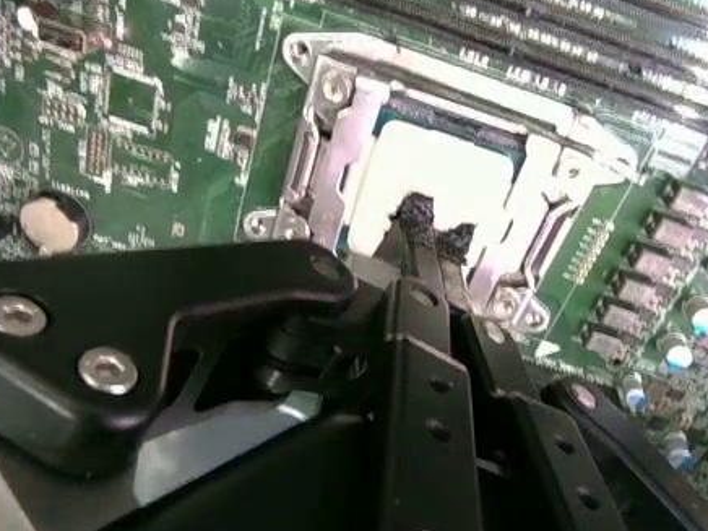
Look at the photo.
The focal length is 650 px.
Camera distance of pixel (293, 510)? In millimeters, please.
69 mm
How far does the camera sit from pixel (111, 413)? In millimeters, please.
67 mm
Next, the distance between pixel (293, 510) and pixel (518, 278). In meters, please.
0.142 m
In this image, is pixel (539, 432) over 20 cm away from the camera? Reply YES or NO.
NO
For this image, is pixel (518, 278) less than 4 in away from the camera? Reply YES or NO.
NO
